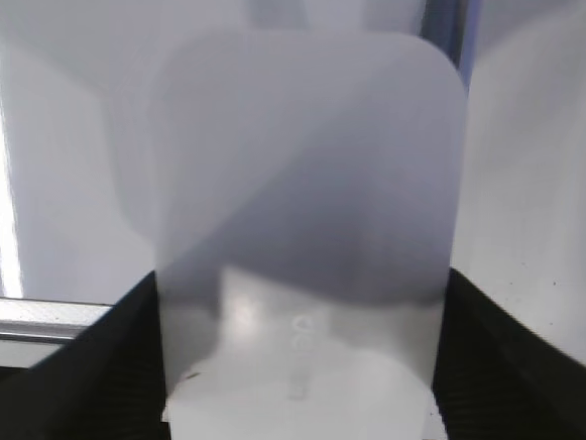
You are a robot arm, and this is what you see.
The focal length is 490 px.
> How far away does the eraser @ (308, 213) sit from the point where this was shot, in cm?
It's roughly 9.8 cm from the lens.
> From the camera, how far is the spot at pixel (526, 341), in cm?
That's 8.5 cm.
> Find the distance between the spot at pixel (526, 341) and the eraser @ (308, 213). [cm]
4.5 cm or so.
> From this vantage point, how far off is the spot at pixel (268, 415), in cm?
The camera is 11.6 cm from the spot at pixel (268, 415).
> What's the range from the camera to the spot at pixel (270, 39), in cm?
8.9 cm, roughly.
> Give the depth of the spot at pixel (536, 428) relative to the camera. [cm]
Its depth is about 6.9 cm.
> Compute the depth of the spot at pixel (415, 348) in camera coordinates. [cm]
I'd say 11.0 cm.
